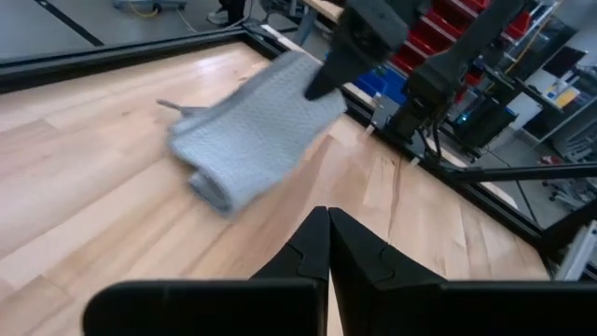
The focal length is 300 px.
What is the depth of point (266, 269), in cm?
6.4
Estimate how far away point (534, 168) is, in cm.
53.9
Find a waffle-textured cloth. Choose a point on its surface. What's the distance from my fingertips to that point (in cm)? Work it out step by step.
Where the fingertips would meet: at (329, 223), depth: about 11.0 cm
Waffle-textured cloth: at (243, 138), depth: about 32.8 cm
Forward = object depth - fingertip depth = 32.8 - 11.0 = 21.8 cm
Right of the fingertips: about -7.2 cm
Down from the fingertips: about -5.4 cm
Total distance = sqrt(forward^2 + right^2 + down^2) = sqrt(21.8^2 + (-7.2)^2 + (-5.4)^2) = 23.6 cm
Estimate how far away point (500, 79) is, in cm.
308.1
